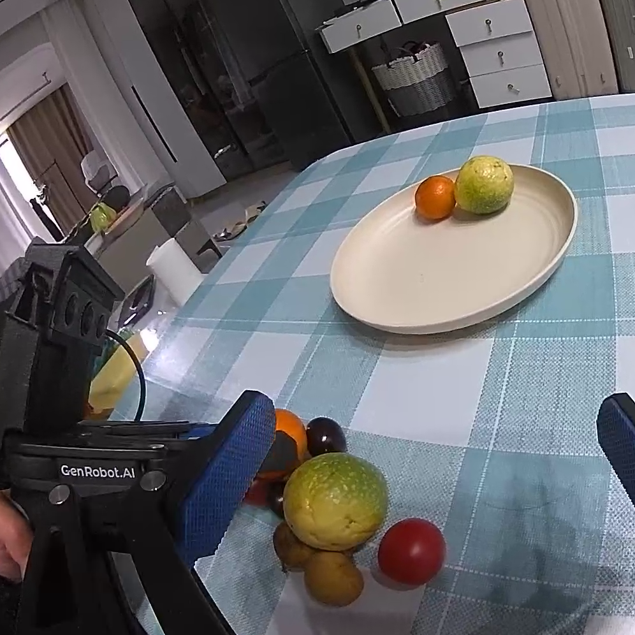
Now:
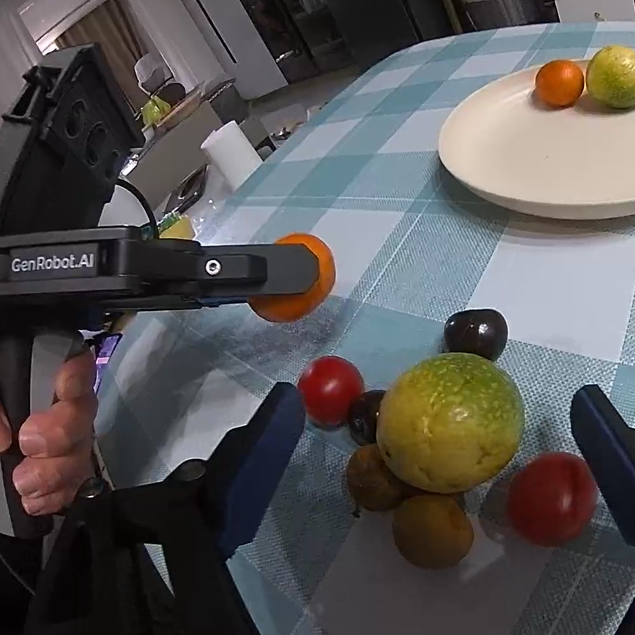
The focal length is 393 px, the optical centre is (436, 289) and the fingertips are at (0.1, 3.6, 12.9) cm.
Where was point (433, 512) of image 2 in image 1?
[326, 563]
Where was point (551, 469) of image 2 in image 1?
[403, 530]
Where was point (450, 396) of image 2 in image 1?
[321, 483]
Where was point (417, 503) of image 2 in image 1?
[316, 558]
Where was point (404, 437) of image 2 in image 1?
[295, 512]
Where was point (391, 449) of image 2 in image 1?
[291, 522]
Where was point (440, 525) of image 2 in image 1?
[332, 572]
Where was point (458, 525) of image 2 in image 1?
[347, 573]
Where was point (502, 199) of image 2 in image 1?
[377, 325]
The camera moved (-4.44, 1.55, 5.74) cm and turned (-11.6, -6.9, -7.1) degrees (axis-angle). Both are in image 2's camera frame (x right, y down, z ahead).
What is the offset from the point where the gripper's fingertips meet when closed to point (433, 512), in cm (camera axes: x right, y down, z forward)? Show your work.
Same point in image 1: (326, 563)
Lens distortion: too large to triangulate
Depth ≈ 11.6 cm
Right of the camera ≈ -0.1 cm
Down from the camera ≈ 7.4 cm
Offset = (right, down, depth) − fingertips = (-0.1, 7.4, 11.6) − (0.1, 3.6, 12.9) = (-0.2, 3.8, -1.3) cm
Is that point where the fingertips would close? no
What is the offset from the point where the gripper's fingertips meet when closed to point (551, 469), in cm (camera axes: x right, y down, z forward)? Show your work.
Same point in image 1: (403, 530)
Lens distortion: too large to triangulate
Depth ≈ 11.4 cm
Right of the camera ≈ 3.7 cm
Down from the camera ≈ 5.8 cm
Offset = (right, down, depth) − fingertips = (3.7, 5.8, 11.4) − (0.1, 3.6, 12.9) = (3.6, 2.2, -1.5) cm
Is that point where the fingertips would close? maybe
